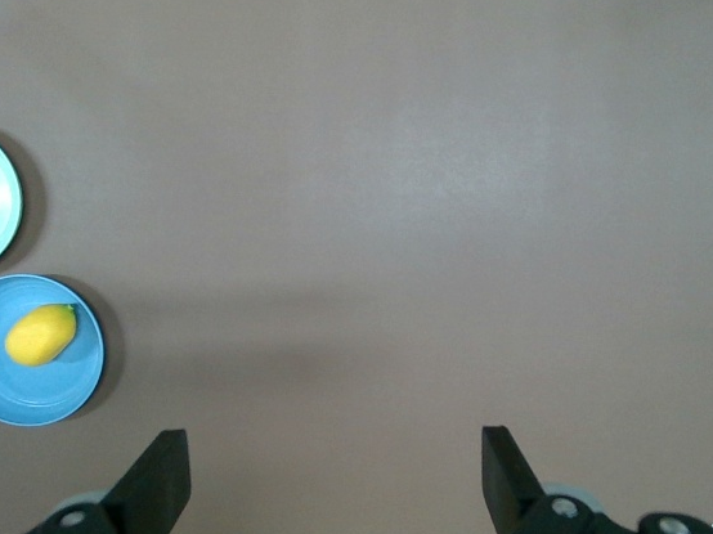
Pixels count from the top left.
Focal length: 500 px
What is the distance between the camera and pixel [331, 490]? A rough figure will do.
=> around 27 in
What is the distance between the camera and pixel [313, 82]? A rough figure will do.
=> around 25 in
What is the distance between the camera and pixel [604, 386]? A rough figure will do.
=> around 26 in
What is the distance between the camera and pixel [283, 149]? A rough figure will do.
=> around 25 in
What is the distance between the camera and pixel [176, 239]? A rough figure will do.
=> around 26 in
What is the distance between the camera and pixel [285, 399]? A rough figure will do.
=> around 26 in
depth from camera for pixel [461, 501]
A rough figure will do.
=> around 26 in
